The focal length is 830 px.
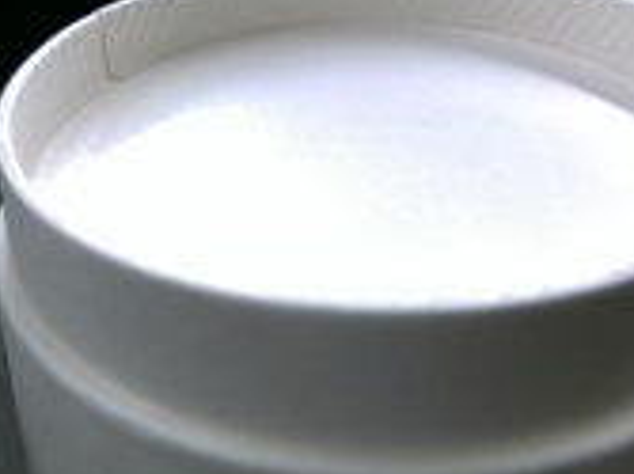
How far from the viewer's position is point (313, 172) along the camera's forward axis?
0.080 metres

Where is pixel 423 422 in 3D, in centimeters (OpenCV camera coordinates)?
(0.7, 1.2, 5.6)

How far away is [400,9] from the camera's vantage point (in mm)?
109

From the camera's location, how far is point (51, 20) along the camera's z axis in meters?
1.266

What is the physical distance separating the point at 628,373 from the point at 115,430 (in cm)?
3.7

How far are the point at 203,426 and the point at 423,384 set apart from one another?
16mm

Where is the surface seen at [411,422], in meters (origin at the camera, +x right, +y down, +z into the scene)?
(0.006, 0.012, 0.056)

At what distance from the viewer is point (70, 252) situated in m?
0.059

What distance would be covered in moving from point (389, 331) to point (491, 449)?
0.012m

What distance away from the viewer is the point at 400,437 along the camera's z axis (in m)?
0.056

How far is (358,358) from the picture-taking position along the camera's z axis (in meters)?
0.054

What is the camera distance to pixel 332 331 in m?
0.054

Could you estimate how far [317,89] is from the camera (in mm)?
91

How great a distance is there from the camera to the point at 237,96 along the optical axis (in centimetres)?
9.1

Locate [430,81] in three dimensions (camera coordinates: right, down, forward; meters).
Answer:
(0.012, -0.017, 0.092)
